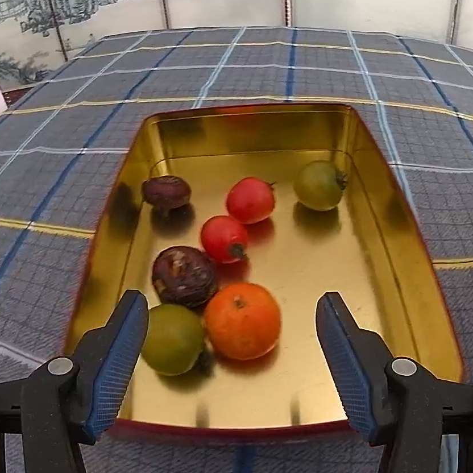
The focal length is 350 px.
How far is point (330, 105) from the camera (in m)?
0.266
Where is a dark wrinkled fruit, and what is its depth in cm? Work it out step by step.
Location: (182, 271)
Endpoints: (152, 276), (216, 276)
Size in pixels = 216 - 152 = 64 px
Physical size ≈ 3.7 cm
Depth = focal length * physical size / size in pixels = 350 * 3.7 / 64 = 20.2 cm
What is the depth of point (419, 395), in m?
0.061
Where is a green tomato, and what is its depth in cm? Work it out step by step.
Location: (321, 181)
Endpoints: (297, 174), (342, 196)
Size in pixels = sqrt((342 - 297)^2 + (196 - 174)^2) = 50 px
Physical size ≈ 3.4 cm
Depth = focal length * physical size / size in pixels = 350 * 3.4 / 50 = 23.8 cm
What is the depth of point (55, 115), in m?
0.417
